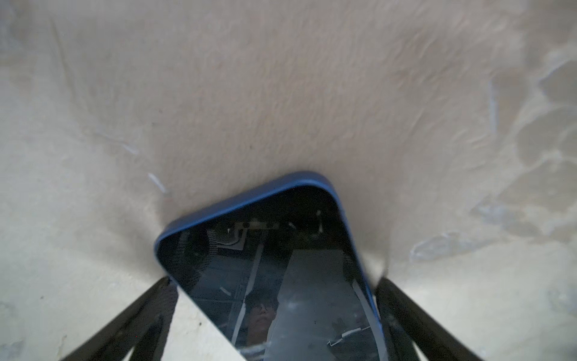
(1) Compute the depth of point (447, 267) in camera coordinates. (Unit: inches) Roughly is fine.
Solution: 3in
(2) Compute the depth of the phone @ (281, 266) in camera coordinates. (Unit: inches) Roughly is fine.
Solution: 3in
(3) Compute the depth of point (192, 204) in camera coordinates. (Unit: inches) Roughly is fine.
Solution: 3in
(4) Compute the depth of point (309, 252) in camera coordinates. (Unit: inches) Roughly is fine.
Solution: 3in
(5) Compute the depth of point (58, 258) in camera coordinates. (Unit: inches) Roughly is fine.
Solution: 3in
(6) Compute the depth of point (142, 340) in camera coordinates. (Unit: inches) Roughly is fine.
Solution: 3in
